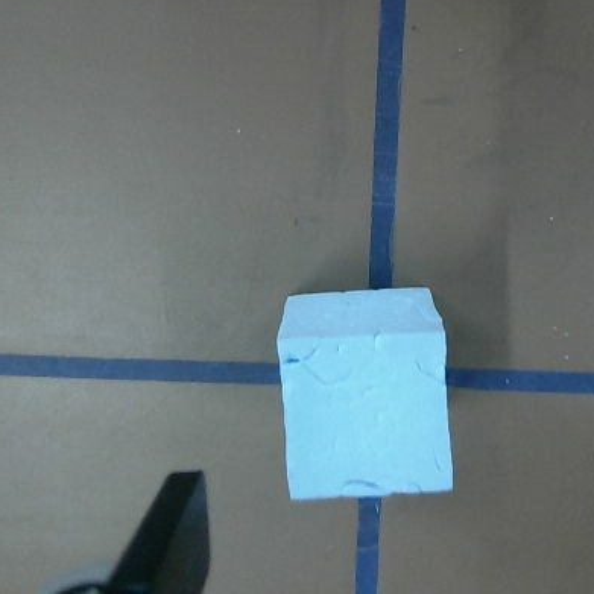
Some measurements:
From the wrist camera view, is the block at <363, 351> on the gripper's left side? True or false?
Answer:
true
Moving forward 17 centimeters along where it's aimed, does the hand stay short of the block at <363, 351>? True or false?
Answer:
false
